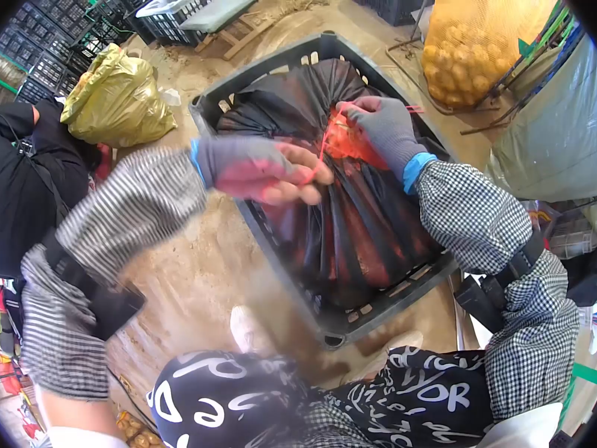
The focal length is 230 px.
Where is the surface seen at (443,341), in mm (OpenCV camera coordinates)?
(429, 344, 512)

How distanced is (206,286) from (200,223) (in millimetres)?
183

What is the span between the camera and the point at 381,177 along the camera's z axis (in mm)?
297

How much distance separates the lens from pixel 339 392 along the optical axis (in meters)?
0.367

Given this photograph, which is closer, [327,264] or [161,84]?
[327,264]

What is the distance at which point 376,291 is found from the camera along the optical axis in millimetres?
326

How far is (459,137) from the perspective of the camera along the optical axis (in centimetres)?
59.2

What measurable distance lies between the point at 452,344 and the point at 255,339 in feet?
1.900

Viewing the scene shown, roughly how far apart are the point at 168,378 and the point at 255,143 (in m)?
0.247

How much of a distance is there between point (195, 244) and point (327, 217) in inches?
18.69

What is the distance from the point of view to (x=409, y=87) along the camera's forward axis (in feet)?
2.054

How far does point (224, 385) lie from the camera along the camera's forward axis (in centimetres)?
15.7

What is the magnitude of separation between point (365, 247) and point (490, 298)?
0.607 ft

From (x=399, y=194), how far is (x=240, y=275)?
1.523ft

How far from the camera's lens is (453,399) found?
5.74 inches

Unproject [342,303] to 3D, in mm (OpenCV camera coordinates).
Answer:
(69, 125, 343)

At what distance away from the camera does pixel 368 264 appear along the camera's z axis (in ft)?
1.029

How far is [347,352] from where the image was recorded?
0.543 metres

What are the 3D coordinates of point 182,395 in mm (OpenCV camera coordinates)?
(-92, 136, 127)
